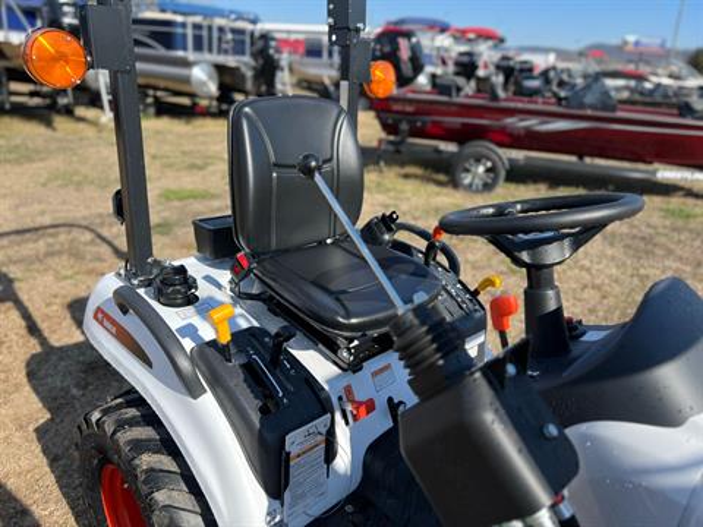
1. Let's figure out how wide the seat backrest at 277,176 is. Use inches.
15.5 inches
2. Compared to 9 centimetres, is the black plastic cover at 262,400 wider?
Yes
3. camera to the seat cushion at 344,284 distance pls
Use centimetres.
216.8 centimetres
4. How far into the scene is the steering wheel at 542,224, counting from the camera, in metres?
1.813 metres
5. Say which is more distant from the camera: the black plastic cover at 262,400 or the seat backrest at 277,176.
The seat backrest
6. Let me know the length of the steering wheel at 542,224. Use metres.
0.412 metres
